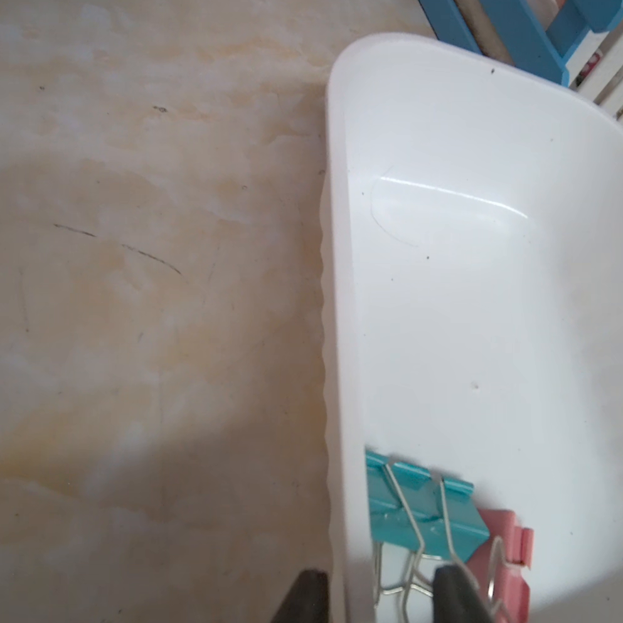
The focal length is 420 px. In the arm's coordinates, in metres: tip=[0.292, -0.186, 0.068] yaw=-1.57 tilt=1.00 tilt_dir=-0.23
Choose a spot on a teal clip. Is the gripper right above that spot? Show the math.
Teal clip: at (418, 482)
Spot straight below the gripper: (373, 592)
Offset right in the image ≈ 0.034 m
Offset up in the image ≈ 0.034 m
Image right, in the arm's axes = (cos(yaw), sin(yaw)) = (cos(-1.57), sin(-1.57)) = (0.001, -1.000)
Image up, in the arm's axes = (-sin(yaw), cos(yaw)) = (1.000, 0.001)
Move = offset right * image right + offset up * image up = 0.034 * (0.001, -1.000) + 0.034 * (1.000, 0.001) = (0.034, -0.034) m
Goal = tip + move = (0.292, -0.186) + (0.034, -0.034) = (0.326, -0.220) m
Length of the move = sqrt(0.034^2 + (-0.034)^2) = 0.048 m
Lined up (within 0.02 m)? 0.048 >= 0.02, so no
